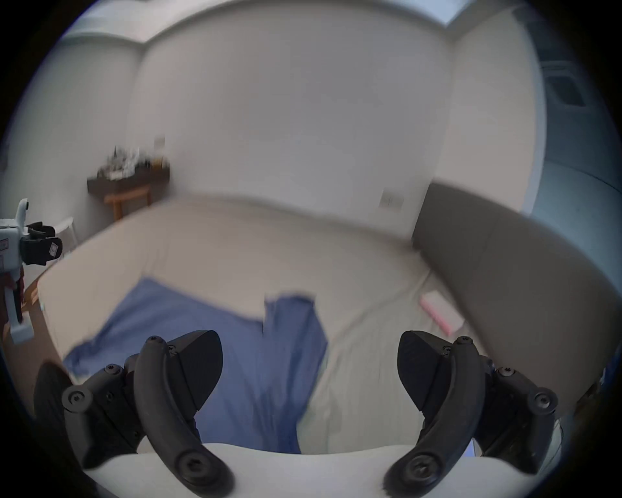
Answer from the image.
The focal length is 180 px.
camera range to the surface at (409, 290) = 77.1 cm
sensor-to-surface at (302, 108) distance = 105.5 cm
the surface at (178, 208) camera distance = 115.7 cm
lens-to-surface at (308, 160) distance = 121.5 cm
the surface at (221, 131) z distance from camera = 117.5 cm
